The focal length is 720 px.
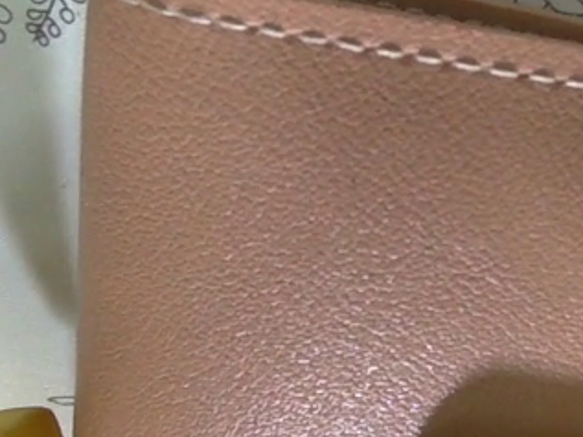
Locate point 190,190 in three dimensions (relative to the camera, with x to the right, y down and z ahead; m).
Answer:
(-0.008, -0.002, 0.062)

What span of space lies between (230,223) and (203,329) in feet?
0.04

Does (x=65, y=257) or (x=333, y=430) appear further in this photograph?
(x=65, y=257)

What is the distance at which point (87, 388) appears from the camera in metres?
0.08

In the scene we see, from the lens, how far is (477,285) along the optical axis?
6.2cm

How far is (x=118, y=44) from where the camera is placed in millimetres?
61

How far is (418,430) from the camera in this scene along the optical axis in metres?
0.07

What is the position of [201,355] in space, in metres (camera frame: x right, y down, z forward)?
(-0.008, 0.012, 0.069)

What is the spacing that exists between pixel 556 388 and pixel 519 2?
0.127 feet

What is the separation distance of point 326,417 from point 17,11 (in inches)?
2.18

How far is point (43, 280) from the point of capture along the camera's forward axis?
9.8 centimetres

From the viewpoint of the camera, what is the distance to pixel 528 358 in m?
0.06

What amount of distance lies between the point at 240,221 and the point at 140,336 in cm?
1.7

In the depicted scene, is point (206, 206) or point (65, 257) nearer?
point (206, 206)

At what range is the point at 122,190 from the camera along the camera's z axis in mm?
66

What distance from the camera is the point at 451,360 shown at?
6.5 cm

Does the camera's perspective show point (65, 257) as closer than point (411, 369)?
No

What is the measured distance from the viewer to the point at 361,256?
6.2 cm

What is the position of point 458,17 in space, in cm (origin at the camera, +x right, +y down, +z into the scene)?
(1.5, -1.8, 6.3)

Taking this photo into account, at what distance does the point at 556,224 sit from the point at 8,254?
0.07 metres
